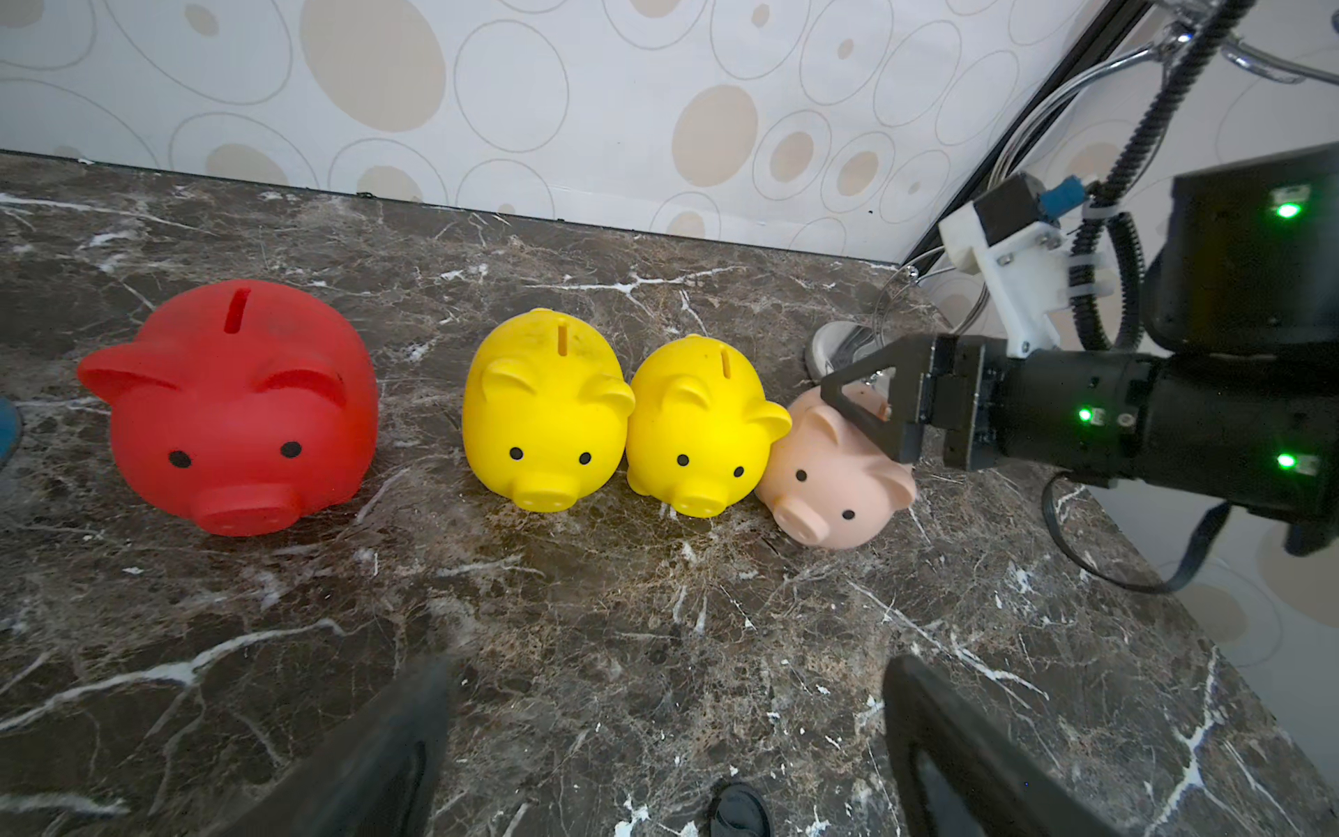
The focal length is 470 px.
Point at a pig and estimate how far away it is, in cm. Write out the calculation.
Location: (551, 399)
Edge pixels: (523, 508), (569, 315)
Apparent span = √((569 − 523)² + (508 − 315)²) = 198 px
Physical span ≈ 10.9 cm
Distance = focal length × physical span ÷ apparent span = 470 × 10.9 ÷ 198 = 25.9 cm
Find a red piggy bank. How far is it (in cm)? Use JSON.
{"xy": [239, 390], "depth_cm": 19.5}
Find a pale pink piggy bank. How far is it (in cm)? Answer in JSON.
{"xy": [834, 489], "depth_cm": 31.3}
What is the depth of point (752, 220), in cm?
64.2
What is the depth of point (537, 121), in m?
0.471
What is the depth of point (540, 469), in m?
0.255
